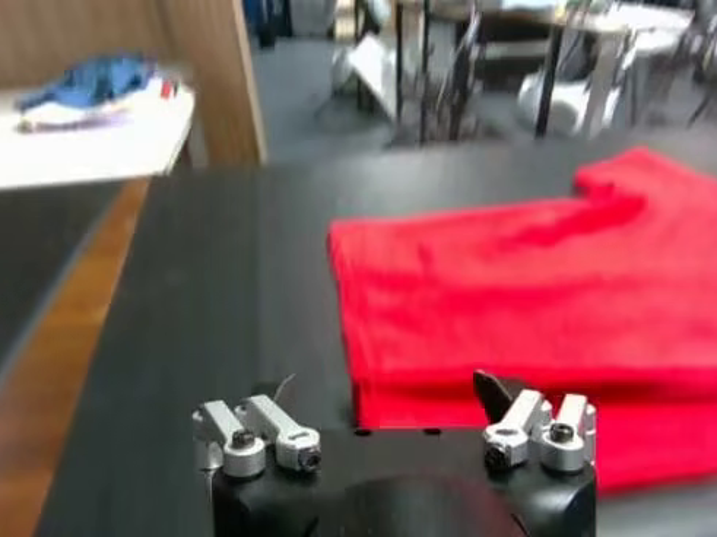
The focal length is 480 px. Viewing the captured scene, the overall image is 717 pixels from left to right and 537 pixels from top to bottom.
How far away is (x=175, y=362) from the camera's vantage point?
1.226 ft

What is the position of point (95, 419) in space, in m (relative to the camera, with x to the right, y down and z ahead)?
(-0.181, 0.104, 0.331)

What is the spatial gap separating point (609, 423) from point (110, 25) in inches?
56.54

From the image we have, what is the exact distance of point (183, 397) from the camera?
345mm

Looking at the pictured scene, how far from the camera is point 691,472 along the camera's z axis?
279 mm

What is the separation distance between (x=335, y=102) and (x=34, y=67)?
2639 mm

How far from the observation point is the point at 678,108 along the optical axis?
3.113m

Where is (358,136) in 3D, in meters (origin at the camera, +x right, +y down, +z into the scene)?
(0.001, -0.841, 3.061)

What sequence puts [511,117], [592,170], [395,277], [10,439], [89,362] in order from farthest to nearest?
[511,117] → [592,170] → [395,277] → [89,362] → [10,439]

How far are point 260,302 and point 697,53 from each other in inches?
67.84

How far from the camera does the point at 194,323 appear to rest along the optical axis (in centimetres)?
41.0

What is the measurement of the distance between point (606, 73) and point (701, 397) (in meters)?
1.728

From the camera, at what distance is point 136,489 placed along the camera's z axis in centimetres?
28.8

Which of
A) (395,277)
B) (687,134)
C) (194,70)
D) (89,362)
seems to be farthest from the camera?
(194,70)

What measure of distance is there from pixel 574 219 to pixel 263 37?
5979mm

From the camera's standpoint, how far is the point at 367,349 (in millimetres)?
369

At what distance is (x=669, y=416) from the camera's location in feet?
1.023

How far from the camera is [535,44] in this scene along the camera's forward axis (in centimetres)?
372.1

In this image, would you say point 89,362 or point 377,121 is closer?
point 89,362

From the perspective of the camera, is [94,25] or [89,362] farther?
[94,25]

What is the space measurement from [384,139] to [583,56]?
4.130ft

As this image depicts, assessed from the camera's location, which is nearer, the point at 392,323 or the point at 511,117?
the point at 392,323

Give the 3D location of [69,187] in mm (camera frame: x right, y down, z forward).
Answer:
(-385, -108, 644)
